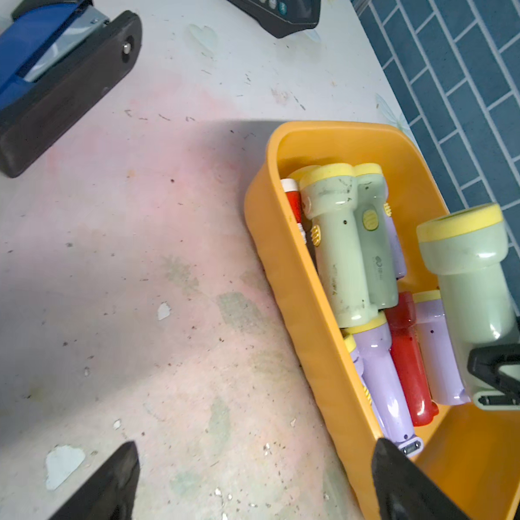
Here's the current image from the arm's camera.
For the fingertips to be even with the blue-and-black stapler @ (63, 55), the arm must advance 18 centimeters.
In the left-right direction, the blue-and-black stapler @ (63, 55) is displaced from the claw by 13 centimeters left.
